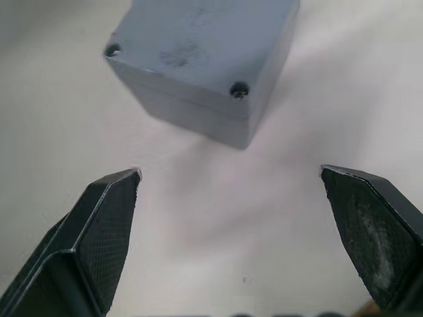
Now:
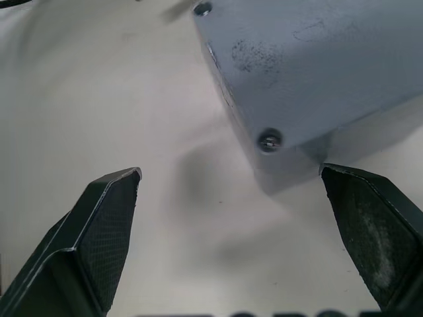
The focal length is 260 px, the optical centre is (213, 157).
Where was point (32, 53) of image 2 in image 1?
out of view
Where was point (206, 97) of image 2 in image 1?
hidden
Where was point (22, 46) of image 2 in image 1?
out of view
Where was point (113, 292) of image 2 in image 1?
on the gripper
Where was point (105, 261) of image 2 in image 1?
on the gripper
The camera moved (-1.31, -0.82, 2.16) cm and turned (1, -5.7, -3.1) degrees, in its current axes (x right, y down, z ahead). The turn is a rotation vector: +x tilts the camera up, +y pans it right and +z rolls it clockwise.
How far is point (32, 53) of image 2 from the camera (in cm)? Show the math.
Match in image 1: out of view, so can't triangulate
Depth ≈ 21.6 cm
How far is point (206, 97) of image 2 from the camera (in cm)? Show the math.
Match in image 1: hidden, so can't triangulate
Depth ≈ 16.2 cm
